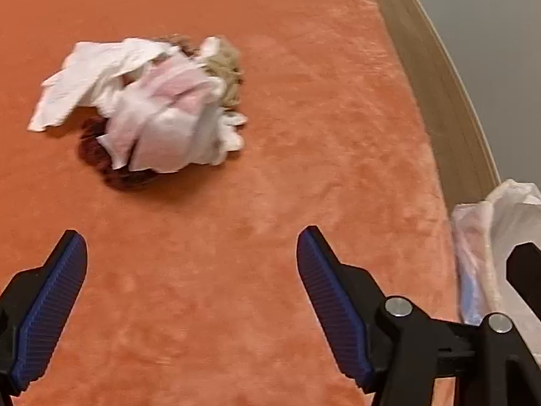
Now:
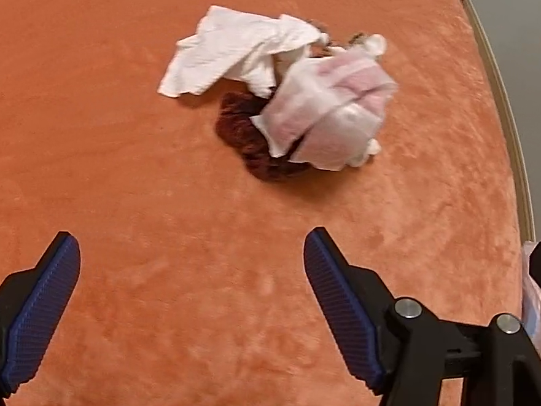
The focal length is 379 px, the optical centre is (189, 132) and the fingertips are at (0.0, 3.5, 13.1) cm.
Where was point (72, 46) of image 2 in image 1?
out of view
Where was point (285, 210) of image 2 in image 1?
[143, 215]
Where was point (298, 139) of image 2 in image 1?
[130, 149]
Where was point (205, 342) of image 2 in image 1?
[74, 336]
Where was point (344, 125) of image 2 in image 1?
[164, 130]
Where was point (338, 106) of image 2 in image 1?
[155, 113]
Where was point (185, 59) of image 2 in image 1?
[49, 96]
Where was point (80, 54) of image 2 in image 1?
out of view
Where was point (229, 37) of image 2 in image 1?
[81, 69]
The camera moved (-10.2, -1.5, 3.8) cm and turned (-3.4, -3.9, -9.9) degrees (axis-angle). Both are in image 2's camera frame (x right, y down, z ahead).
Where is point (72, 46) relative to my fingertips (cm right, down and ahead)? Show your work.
In image 1: out of view, so can't triangulate
Depth by eye ≈ 32.4 cm
Right of the camera ≈ -10.5 cm
Down from the camera ≈ -7.7 cm
Offset = (right, down, depth) − fingertips = (-10.5, -7.7, 32.4) − (0.0, 3.5, 13.1) = (-10.5, -11.2, 19.3) cm
If I closed now, would that point be between the fingertips? no
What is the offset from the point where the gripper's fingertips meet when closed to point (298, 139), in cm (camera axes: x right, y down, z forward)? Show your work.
In image 1: (130, 149)
Lens distortion: small
Corrected for the turn = (130, 149) rotated by (3.4, 3.9, 9.9) degrees = (156, 118)
Shift in x = 156 − 298 = -142 px
Pixels from centre = 156 − 189 = -33 px
Depth = (focal length × move right − pixels from centre × move ahead) ÷ shift = (379 × (-10.2) − (-33) × 3.8) ÷ (-142) = (-3865.8 − (-125.4)) ÷ (-142) = -3740.4 ÷ (-142) = 26.3 cm
Right of the camera ≈ 7.8 cm
Down from the camera ≈ 0.4 cm
Offset = (right, down, depth) − fingertips = (7.8, 0.4, 26.3) − (0.0, 3.5, 13.1) = (7.8, -3.1, 13.2) cm
If I closed now, would that point be between the fingertips? no
